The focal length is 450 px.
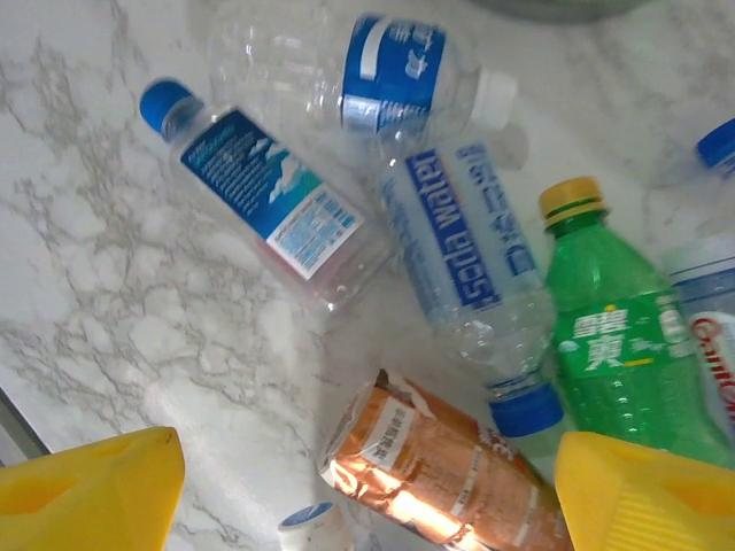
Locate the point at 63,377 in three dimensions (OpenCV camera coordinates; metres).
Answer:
(-0.174, 0.056, 0.257)

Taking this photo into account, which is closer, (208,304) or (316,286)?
(316,286)

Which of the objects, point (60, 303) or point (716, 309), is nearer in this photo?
point (716, 309)

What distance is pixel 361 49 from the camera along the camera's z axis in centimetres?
22.0

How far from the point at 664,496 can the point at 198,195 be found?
0.224 m

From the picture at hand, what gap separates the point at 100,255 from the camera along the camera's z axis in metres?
0.270

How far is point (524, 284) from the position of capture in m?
0.202

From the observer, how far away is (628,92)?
279 mm

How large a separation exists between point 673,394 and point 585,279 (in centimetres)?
5.9

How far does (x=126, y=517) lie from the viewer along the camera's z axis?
74 mm

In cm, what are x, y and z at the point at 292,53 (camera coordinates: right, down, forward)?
(-4.9, -14.6, 29.1)

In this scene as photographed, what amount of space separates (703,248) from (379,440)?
0.596 ft

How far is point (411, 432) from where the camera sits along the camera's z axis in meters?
0.187

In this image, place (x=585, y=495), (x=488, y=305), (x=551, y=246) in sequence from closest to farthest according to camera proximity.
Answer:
1. (x=585, y=495)
2. (x=488, y=305)
3. (x=551, y=246)

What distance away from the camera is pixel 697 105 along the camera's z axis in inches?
10.85

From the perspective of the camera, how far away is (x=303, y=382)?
251 millimetres

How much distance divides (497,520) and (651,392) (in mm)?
84

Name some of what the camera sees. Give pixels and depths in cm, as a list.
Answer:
- bottles [465,246]: 20.5 cm
